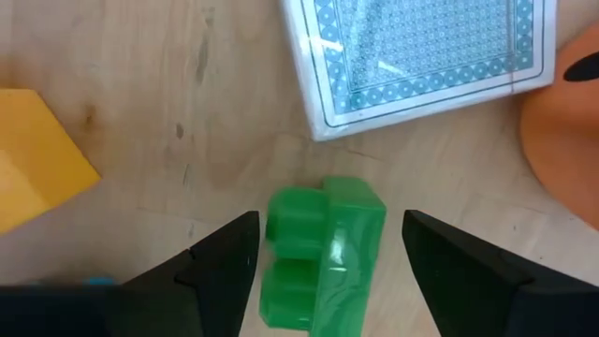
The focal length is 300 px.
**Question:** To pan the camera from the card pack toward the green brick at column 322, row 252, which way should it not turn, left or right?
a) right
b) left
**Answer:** a

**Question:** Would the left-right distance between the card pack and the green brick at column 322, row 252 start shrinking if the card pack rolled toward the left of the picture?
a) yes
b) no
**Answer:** a

